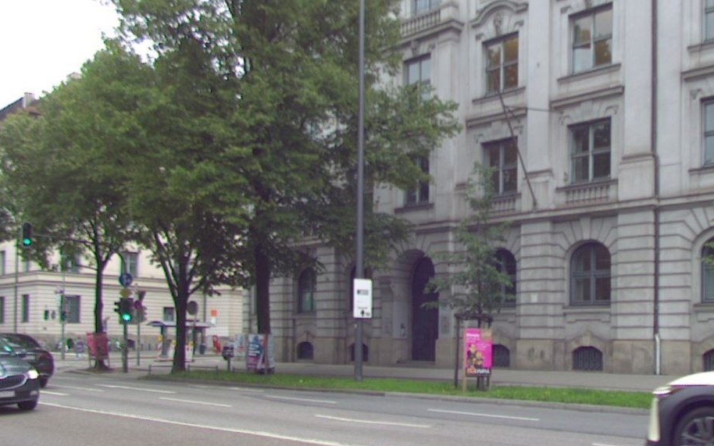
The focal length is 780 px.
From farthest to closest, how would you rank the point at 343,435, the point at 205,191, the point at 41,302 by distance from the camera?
the point at 41,302 → the point at 205,191 → the point at 343,435

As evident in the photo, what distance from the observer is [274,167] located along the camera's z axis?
25.4 m

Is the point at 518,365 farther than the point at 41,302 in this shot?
No

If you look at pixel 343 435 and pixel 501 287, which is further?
pixel 501 287

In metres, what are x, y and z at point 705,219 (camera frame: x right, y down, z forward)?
(11.66, -0.19, 25.09)

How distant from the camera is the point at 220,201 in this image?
81.7ft

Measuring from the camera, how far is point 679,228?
2571 centimetres

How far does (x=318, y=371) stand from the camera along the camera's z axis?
127 ft

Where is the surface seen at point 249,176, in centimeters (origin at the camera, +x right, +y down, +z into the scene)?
(-314, -133, 2441)

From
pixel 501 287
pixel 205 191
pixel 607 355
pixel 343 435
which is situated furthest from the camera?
pixel 607 355

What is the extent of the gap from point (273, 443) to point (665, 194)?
1976cm

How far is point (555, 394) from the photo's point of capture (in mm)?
22348

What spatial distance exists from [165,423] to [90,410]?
438cm

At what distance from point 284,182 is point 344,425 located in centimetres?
1143

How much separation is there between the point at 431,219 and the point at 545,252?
6080mm

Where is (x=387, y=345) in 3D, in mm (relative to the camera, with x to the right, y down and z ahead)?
(1429, 5415, 35247)

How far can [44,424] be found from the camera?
581 inches

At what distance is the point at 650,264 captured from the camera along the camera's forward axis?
2601 centimetres

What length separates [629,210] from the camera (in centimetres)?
2674

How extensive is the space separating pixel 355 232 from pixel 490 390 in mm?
9156

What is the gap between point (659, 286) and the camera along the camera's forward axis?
25976 mm

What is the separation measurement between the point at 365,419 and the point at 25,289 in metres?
60.1

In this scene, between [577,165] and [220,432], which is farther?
[577,165]
